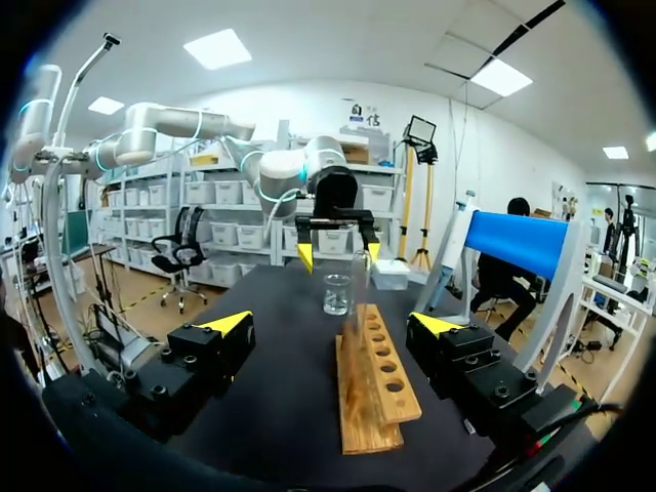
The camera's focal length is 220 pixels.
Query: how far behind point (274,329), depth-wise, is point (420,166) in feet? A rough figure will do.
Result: 6
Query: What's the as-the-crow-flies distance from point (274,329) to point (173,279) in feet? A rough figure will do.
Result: 8
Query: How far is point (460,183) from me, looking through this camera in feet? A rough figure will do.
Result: 8
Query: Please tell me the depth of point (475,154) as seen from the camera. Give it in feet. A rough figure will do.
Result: 7
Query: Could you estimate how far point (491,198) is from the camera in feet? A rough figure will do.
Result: 8
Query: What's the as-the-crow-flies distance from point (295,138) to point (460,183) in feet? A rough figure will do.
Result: 7
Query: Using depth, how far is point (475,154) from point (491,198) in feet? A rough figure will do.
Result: 2
